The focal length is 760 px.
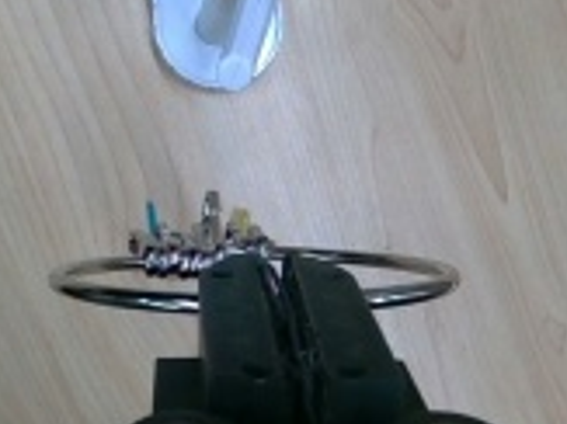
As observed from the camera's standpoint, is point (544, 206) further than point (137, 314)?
Yes

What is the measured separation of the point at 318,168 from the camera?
367 millimetres

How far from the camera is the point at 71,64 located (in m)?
0.342

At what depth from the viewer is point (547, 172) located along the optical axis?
0.390m

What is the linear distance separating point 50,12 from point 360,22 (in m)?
0.143

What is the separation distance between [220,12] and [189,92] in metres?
0.064

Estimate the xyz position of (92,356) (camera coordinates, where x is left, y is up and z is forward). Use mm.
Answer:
(92, -69, 352)

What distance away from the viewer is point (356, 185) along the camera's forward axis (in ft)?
1.220

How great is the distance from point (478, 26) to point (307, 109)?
91 millimetres

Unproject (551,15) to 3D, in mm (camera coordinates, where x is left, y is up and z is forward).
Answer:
(-127, 93, 384)

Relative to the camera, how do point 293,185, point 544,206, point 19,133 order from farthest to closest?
1. point 544,206
2. point 293,185
3. point 19,133

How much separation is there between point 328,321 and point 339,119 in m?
0.283

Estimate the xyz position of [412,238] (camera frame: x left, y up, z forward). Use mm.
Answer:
(-62, -13, 380)

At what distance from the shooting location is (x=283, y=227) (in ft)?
1.204

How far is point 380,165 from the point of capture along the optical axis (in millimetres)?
373

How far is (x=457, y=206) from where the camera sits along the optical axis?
38.3 centimetres

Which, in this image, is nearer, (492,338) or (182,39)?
(182,39)

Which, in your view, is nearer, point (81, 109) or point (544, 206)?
point (81, 109)

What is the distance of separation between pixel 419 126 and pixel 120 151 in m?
0.143

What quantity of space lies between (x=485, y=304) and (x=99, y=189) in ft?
0.653

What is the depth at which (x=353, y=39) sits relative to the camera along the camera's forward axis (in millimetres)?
366

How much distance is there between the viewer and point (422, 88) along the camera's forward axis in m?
0.374

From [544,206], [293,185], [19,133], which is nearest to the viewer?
[19,133]
